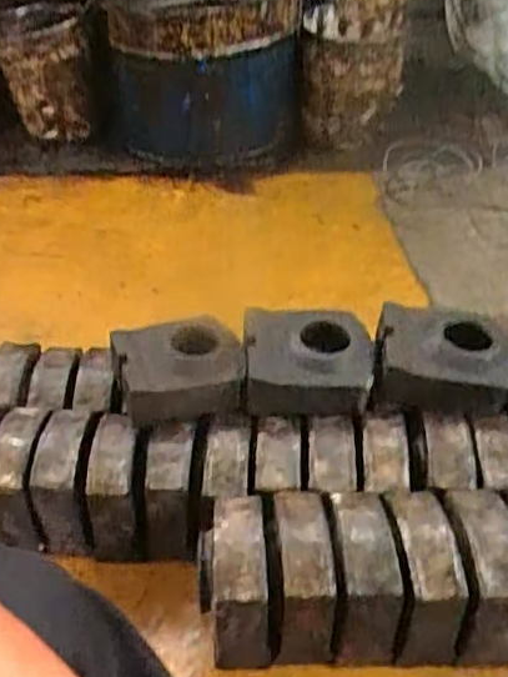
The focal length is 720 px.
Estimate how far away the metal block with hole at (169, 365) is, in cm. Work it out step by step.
Opposite edges: (120, 377), (245, 354)
True size ≈ 18.4 cm
Apparent size = sqrt((245 - 120)^2 + (377 - 354)^2) = 127 px
Distance from the camera = focal length * true size / apparent size = 720 * 18.4 / 127 = 104.3 cm
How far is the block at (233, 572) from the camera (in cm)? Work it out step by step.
Opposite edges: (233, 498), (243, 669)
True size ≈ 22.0 cm
Apparent size = sqrt((243 - 233)^2 + (669 - 498)^2) = 171 px
Distance from the camera = focal length * true size / apparent size = 720 * 22.0 / 171 = 92.6 cm
